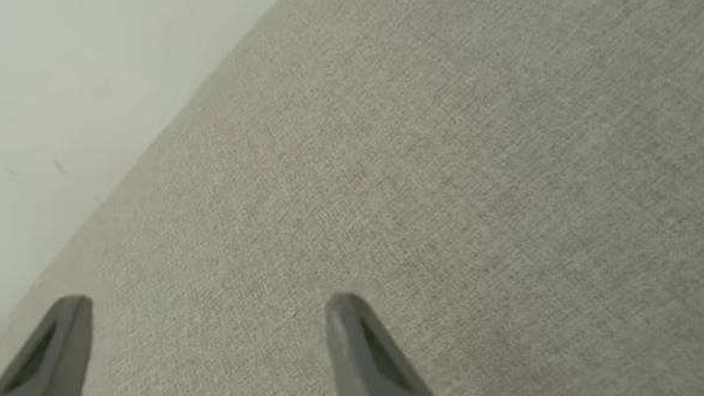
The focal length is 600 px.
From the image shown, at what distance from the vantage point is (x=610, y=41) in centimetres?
19.4

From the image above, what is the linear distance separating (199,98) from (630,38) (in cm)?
25.9

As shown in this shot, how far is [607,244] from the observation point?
163mm

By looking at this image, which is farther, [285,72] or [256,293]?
[285,72]

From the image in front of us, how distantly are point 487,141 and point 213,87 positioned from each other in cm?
22.3

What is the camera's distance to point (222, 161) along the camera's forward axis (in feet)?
0.985

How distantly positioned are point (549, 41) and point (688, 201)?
72 mm

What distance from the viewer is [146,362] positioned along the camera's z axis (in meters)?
0.247

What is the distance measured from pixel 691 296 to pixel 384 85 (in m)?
0.135

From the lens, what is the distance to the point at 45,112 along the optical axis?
0.525 m

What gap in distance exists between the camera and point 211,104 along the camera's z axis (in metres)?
0.356

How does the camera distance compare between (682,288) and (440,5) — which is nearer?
(682,288)

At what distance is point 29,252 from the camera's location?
1.947 feet

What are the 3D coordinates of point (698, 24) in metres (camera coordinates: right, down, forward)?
(0.090, -0.045, 0.181)

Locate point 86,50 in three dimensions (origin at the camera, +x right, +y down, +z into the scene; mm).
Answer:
(-236, -134, 512)

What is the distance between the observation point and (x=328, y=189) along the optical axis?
233 mm

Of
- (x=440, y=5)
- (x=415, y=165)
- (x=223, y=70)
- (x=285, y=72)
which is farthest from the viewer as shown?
(x=223, y=70)

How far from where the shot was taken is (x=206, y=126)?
340 mm

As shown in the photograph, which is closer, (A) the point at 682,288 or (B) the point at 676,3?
(A) the point at 682,288

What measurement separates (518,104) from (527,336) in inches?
2.94

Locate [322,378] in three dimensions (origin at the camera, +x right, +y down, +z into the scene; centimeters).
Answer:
(-0.9, 5.8, 18.9)

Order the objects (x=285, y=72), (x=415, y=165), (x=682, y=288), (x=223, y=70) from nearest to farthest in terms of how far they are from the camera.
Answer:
(x=682, y=288) < (x=415, y=165) < (x=285, y=72) < (x=223, y=70)
